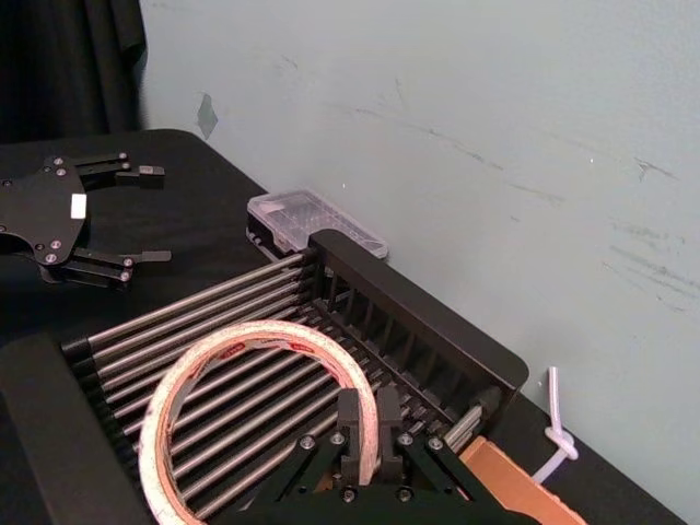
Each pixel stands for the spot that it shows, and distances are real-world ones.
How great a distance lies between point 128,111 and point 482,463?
36.27 inches

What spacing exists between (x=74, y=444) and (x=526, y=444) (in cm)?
31.4

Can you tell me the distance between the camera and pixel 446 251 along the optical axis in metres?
0.42

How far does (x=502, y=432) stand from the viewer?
35.2 centimetres

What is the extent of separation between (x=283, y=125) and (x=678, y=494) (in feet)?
1.80

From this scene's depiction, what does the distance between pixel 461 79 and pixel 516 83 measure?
0.05m

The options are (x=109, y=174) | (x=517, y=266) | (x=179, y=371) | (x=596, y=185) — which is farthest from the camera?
(x=517, y=266)

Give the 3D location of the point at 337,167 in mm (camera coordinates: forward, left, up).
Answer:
(506, 18, 119)

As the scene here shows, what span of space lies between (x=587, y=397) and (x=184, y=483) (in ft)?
1.02

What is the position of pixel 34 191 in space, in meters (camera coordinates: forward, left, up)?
(0.281, 0.210, 0.051)

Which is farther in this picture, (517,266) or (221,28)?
(221,28)

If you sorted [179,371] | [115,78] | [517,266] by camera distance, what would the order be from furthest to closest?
[115,78] → [517,266] → [179,371]

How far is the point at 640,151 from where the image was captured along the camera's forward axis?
27.3 cm

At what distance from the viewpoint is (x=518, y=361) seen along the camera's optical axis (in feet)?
0.97

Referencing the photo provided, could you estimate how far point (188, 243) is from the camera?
505 millimetres

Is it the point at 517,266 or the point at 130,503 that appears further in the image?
the point at 517,266

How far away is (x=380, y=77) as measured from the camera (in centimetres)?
41.6

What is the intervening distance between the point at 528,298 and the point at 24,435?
13.82 inches

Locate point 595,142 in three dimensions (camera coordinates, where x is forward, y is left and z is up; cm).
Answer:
(29.0, -16.5, 8.6)

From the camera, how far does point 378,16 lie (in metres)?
0.40

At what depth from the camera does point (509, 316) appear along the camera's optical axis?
1.263 ft

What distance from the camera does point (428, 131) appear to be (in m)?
0.39

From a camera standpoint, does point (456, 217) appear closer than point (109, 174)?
No
